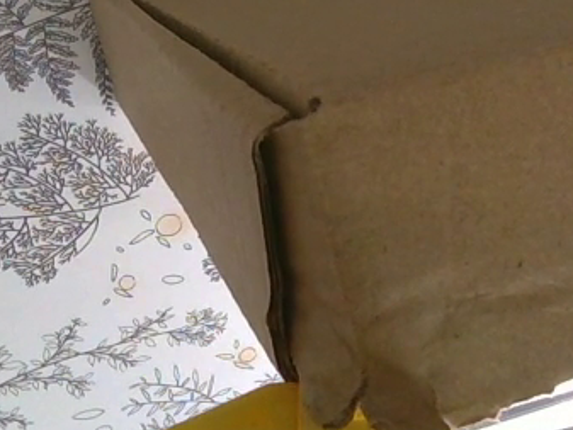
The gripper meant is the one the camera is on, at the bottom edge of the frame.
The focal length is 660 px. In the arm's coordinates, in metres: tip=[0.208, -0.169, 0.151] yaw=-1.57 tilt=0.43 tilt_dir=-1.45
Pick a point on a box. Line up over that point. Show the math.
Box: pixel (555, 153)
Going straight down, the gripper lands at: (114, 125)
Gap right in the image ≈ 0.032 m
Gap up in the image ≈ 0.037 m (measured in the arm's xy plane; from this camera angle, the point appears below the landing spot)
Image right, in the arm's axes = (cos(yaw), sin(yaw)) = (cos(-1.57), sin(-1.57)) = (0.001, -1.000)
Image up, in the arm's axes = (-sin(yaw), cos(yaw)) = (1.000, 0.001)
Move = gap right · image right + gap up · image up = 0.032 · (0.001, -1.000) + 0.037 · (1.000, 0.001) = (0.037, -0.032) m
New position = tip + move = (0.208, -0.169) + (0.037, -0.032) = (0.245, -0.201) m
Length of the move = √(0.037² + (-0.032)²) = 0.049 m
Lined up before the move (within 0.02 m)? 0.049 ≥ 0.02, so no
